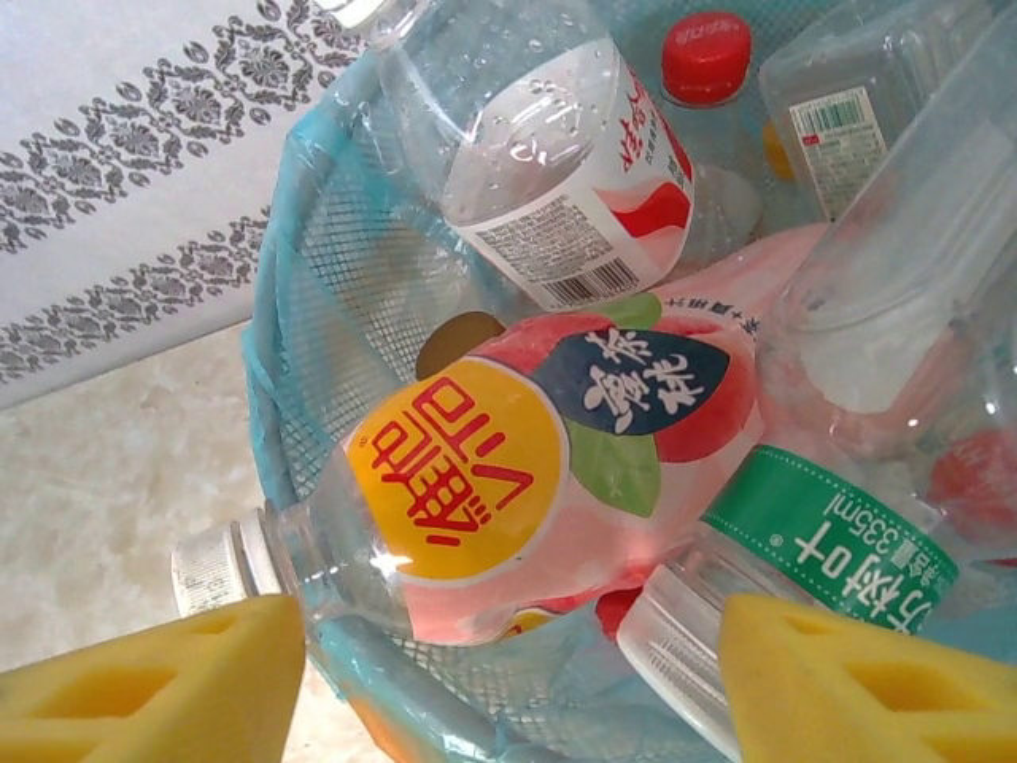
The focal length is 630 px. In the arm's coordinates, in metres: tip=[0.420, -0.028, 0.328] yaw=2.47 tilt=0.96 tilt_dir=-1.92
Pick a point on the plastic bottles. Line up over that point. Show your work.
Plastic bottles: at (526, 469)
Where the gripper would land: (737, 667)
Offset right in the picture ≈ -0.002 m
Offset up in the picture ≈ 0.029 m
Picture right, in the arm's axes = (cos(yaw), sin(yaw)) = (cos(2.47), sin(2.47)) = (-0.783, 0.622)
Picture up, in the arm's axes = (-sin(yaw), cos(yaw)) = (-0.622, -0.783)
Move = offset right × picture right + offset up × picture up = -0.002 × (-0.783, 0.622) + 0.029 × (-0.622, -0.783) = (-0.016, -0.024) m
Target = tip + move = (0.420, -0.028) + (-0.016, -0.024) = (0.404, -0.052) m
Distance to move = √((-0.016)² + (-0.024)²) = 0.029 m
Lined up already (within 0.02 m)? 0.029 ≥ 0.02, so no
